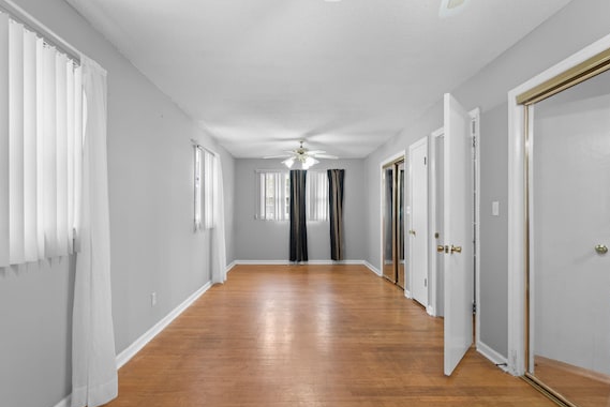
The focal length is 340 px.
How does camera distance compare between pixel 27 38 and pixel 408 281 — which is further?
pixel 408 281

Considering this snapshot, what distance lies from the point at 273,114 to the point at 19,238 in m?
3.10

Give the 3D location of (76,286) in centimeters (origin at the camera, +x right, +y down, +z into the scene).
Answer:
(-136, 50, 193)

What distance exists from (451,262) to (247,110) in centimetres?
283

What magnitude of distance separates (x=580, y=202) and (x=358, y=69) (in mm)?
1866

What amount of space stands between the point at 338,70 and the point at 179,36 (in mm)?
1306

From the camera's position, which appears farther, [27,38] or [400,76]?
[400,76]

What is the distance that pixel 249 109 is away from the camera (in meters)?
4.02

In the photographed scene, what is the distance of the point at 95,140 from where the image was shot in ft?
6.73

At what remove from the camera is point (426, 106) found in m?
4.01

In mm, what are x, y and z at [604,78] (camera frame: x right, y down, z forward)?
(1662, -694, 1954)

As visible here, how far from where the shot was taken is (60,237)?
183 cm

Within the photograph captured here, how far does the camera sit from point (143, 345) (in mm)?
2890

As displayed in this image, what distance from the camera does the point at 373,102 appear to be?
3.82 m

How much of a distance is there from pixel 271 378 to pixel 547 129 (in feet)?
8.52

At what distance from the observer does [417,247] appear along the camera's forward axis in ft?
15.0

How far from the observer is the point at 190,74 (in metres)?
3.00

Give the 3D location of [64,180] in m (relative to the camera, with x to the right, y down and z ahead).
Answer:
(-1.36, -0.13, 1.85)

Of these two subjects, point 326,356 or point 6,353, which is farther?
point 326,356

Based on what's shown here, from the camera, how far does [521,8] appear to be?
2115mm

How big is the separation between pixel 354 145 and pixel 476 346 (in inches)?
157

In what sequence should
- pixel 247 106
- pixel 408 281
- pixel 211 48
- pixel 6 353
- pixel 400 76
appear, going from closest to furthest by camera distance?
pixel 6 353 → pixel 211 48 → pixel 400 76 → pixel 247 106 → pixel 408 281

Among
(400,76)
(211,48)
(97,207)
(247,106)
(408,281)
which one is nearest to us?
(97,207)
